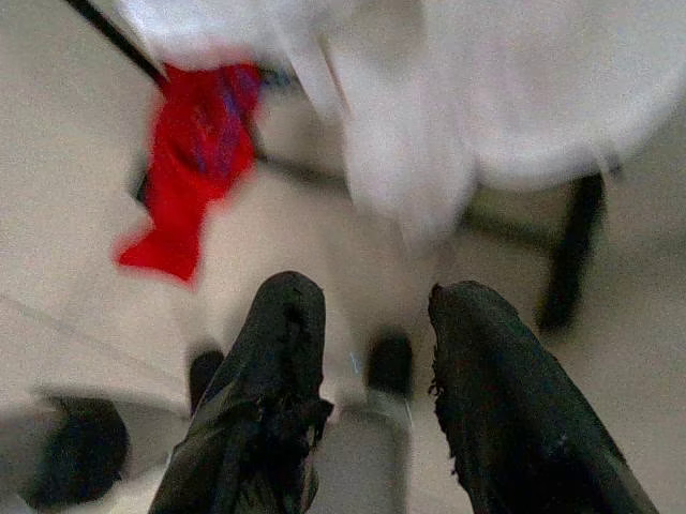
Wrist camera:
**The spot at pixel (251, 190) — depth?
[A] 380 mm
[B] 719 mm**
B

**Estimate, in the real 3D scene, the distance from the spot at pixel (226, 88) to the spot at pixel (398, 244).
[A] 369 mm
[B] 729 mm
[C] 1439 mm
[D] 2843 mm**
A

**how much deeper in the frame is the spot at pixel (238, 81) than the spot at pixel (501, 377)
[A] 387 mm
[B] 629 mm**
B

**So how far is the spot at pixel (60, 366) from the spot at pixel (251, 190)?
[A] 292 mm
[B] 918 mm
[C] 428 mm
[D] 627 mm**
C

